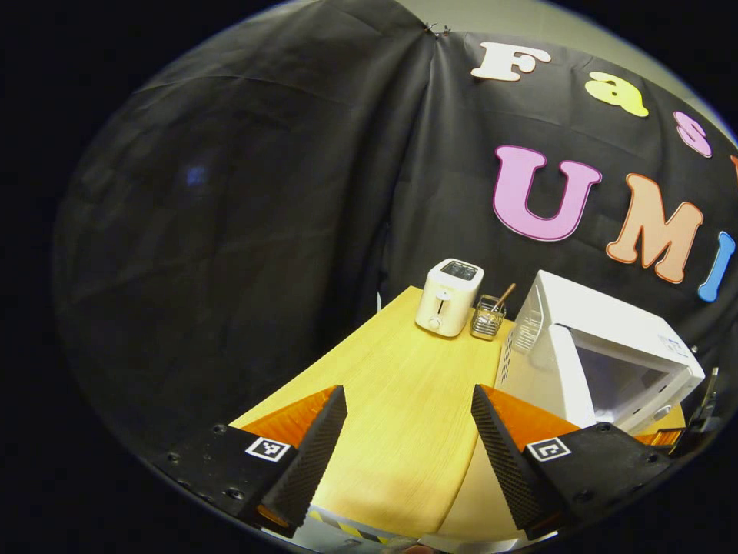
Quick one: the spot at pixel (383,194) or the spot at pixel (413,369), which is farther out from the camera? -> The spot at pixel (383,194).
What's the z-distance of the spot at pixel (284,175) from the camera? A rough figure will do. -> 0.45 metres.
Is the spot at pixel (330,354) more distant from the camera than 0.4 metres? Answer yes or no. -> Yes.
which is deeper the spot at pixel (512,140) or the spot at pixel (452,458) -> The spot at pixel (512,140).
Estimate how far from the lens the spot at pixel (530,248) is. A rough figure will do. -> 0.65 metres.
